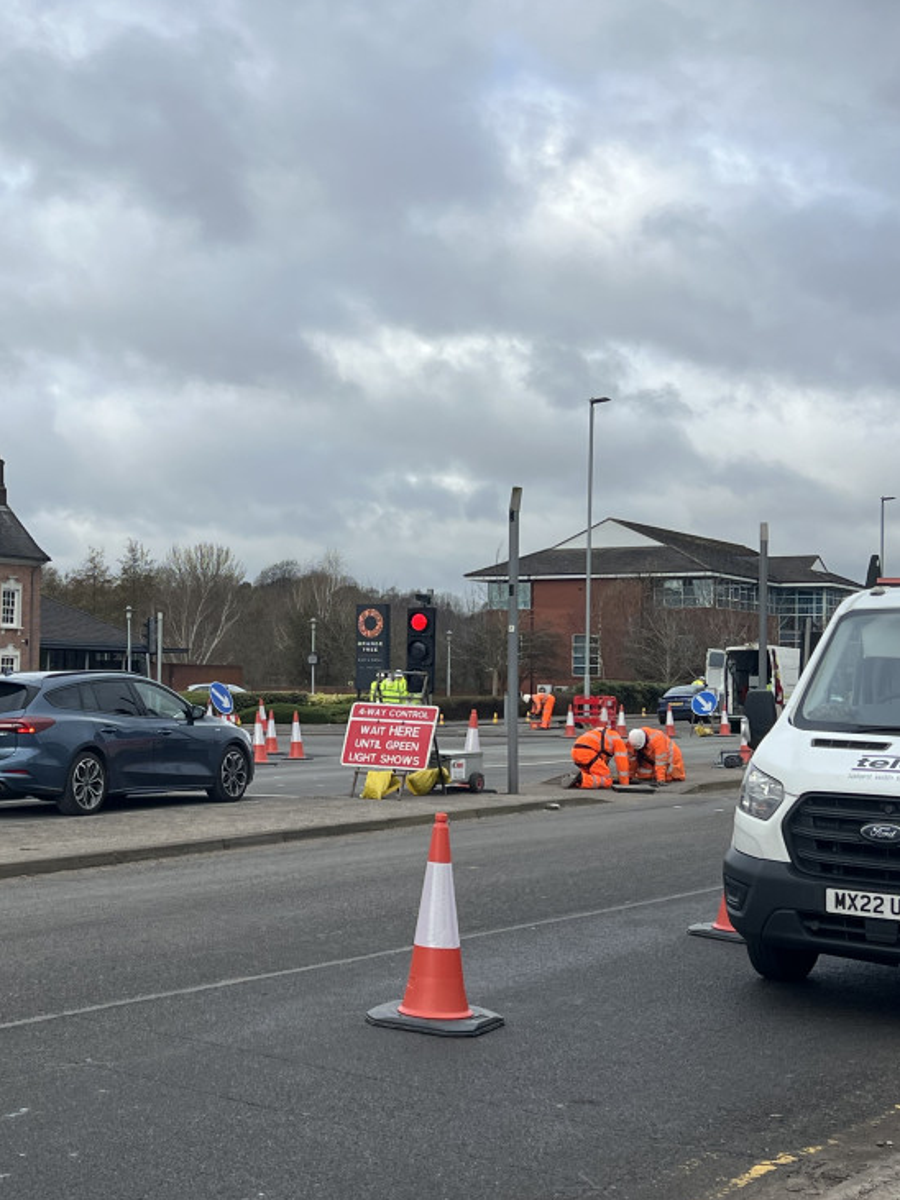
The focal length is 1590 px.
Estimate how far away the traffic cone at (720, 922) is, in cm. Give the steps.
Edge pixels: (687, 931), (737, 932)
True span ≈ 30.6 cm
Span in pixels = sqrt((737 - 687)^2 + (932 - 931)^2) = 50 px
Depth = focal length * true span / span in pixels = 1590 * 30.6 / 50 = 973.1 cm
